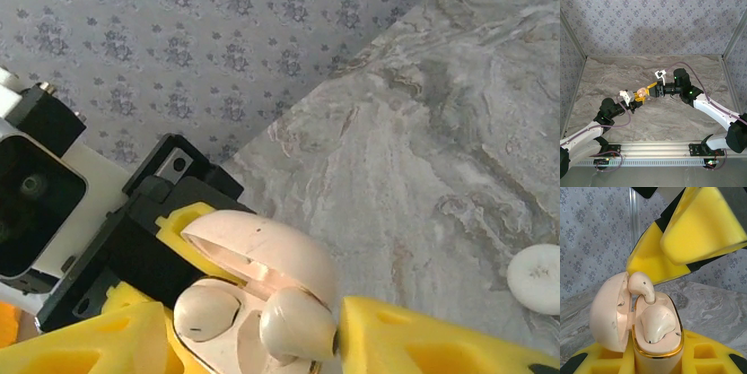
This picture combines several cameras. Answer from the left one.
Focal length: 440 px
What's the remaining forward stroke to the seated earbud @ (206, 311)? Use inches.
0.6

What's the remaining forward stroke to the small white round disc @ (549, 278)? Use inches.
6.4

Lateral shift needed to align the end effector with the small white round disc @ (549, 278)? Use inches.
8.1 right

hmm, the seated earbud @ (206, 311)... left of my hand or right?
left

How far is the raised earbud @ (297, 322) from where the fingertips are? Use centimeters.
1.0

